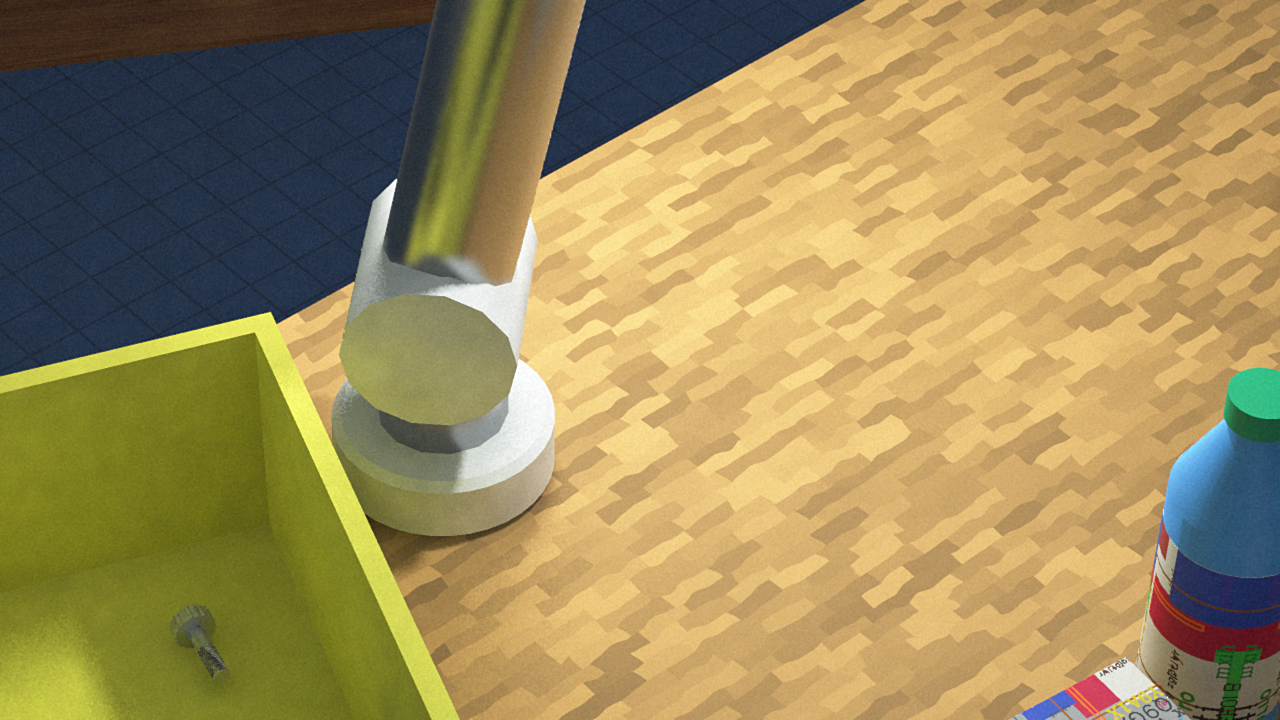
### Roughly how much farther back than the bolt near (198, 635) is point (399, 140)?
~1.70 m.

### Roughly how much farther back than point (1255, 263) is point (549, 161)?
~1.46 m.

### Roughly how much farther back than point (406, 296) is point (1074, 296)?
~0.22 m.

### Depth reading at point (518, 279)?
~1.50 m.

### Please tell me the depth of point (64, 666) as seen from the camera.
~1.48 m.

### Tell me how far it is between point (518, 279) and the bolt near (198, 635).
~0.21 m.

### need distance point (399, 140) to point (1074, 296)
~1.57 m.

